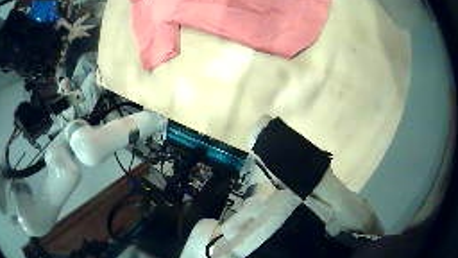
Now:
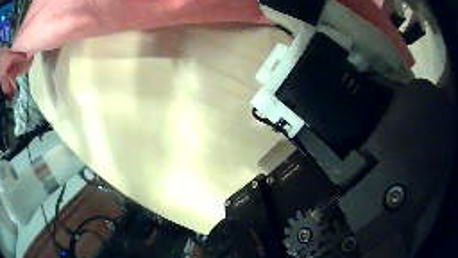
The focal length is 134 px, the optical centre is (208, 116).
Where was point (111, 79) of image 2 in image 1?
[221, 61]
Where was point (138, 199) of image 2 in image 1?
[213, 132]
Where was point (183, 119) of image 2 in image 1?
[251, 73]
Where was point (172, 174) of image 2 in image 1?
[243, 100]
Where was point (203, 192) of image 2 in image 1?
[256, 108]
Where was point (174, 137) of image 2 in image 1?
[247, 81]
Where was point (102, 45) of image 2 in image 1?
[217, 48]
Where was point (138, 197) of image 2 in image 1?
[214, 130]
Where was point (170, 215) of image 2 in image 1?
[233, 138]
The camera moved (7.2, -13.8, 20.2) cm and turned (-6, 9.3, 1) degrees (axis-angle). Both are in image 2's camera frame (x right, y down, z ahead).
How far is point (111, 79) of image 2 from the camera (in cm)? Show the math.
In image 1: (221, 61)
Lens distortion: too large to triangulate
Depth by eye ≈ 11.0 cm
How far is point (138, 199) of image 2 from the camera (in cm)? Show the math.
In image 1: (213, 132)
Lens distortion: too large to triangulate
Depth by eye ≈ 19.2 cm
